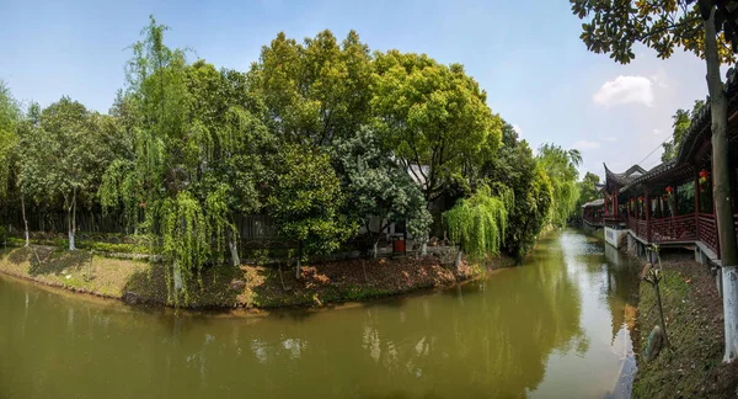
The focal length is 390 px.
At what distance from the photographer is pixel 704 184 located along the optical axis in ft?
45.4

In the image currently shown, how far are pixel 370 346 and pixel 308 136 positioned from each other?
831 cm

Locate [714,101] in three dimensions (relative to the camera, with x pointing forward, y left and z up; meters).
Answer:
(4.38, -3.89, 1.10)

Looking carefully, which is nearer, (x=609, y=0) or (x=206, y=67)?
(x=609, y=0)

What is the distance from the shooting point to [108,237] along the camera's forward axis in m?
17.5

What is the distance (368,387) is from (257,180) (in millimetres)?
7162

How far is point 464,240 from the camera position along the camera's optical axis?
1501cm

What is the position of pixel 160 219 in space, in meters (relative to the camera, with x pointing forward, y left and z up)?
(11.41, 6.11, -0.59)

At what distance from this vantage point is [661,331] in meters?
6.38

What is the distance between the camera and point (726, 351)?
4539mm

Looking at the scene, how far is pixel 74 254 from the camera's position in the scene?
17203 millimetres

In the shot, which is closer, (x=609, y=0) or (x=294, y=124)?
(x=609, y=0)

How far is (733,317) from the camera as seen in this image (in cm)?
447

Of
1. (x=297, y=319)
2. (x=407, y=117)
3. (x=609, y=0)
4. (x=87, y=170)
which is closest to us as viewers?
(x=609, y=0)

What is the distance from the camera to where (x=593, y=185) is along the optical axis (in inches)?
2089

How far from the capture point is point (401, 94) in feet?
44.8

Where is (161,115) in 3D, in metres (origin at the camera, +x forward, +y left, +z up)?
(11.08, 5.90, 2.40)

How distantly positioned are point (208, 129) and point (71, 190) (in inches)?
420

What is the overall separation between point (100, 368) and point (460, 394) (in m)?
7.35

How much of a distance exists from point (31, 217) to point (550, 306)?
1176 inches

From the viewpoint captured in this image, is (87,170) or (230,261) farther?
(87,170)

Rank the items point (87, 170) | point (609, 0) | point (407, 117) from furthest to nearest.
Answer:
point (87, 170) > point (407, 117) > point (609, 0)

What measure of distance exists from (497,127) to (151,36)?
12700 mm
